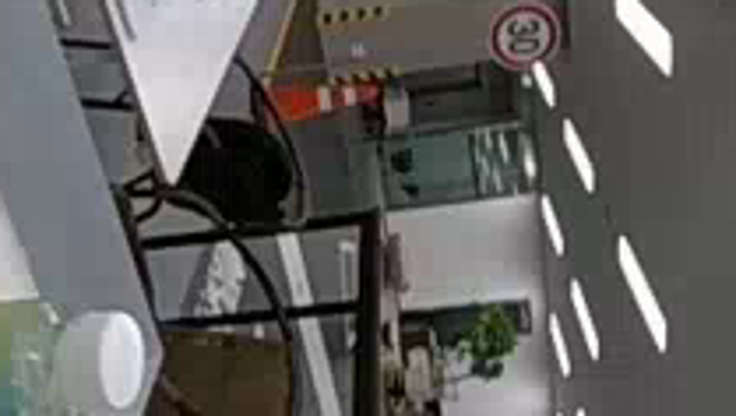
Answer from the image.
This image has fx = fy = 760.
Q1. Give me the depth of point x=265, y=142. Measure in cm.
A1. Roughly 182 centimetres.

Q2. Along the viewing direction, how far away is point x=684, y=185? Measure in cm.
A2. It's about 500 centimetres away.

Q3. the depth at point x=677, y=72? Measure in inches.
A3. 189 inches.

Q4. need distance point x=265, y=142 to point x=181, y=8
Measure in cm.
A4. Best guess: 50 centimetres.

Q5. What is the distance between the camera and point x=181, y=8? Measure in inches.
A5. Roughly 54 inches.

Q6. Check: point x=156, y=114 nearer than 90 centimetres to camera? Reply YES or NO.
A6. NO.

